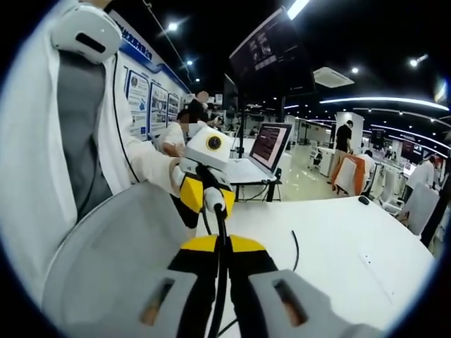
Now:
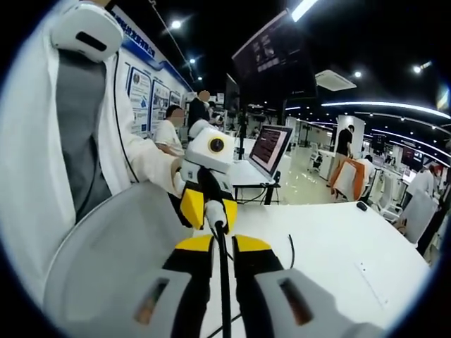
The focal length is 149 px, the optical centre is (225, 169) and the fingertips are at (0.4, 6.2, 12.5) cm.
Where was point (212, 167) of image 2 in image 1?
[210, 164]
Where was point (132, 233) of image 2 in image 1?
[133, 233]
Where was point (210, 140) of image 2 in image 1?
[208, 138]
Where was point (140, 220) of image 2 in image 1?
[142, 220]
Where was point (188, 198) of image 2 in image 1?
[188, 185]
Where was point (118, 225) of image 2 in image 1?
[119, 225]
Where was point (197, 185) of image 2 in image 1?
[196, 176]
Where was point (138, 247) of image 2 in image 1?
[140, 247]
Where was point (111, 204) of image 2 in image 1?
[112, 204]
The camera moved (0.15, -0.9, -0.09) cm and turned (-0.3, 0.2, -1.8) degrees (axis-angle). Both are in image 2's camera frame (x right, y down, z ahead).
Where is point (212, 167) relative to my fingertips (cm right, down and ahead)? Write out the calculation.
In image 1: (210, 164)
Lens distortion: small
Corrected for the turn = (210, 164) rotated by (0.3, -0.2, 1.8) degrees = (210, 163)
Shift in y = 163 - 167 = -4 px, too small to triangulate
Depth by eye ~ 25.1 cm
Right of the camera = (x - centre x) * depth / focal length = (212 - 225) * 25.1 / 149 = -2.2 cm
Down from the camera = (y - centre y) * depth / focal length = (167 - 169) * 25.1 / 149 = -0.3 cm
From the fingertips = (right, down, depth) - fingertips = (-2.2, -0.3, 25.1) - (0.4, 6.2, 12.5) = (-2.6, -6.5, 12.6) cm
Is that point where the fingertips would close? no
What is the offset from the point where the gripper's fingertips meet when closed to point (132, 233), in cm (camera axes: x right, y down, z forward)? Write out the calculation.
In image 1: (133, 233)
Lens distortion: too large to triangulate
Depth by eye ~ 24.3 cm
Right of the camera ~ -19.3 cm
Down from the camera ~ 13.3 cm
From the fingertips = (right, down, depth) - fingertips = (-19.3, 13.3, 24.3) - (0.4, 6.2, 12.5) = (-19.7, 7.1, 11.8) cm
Is that point where the fingertips would close? no
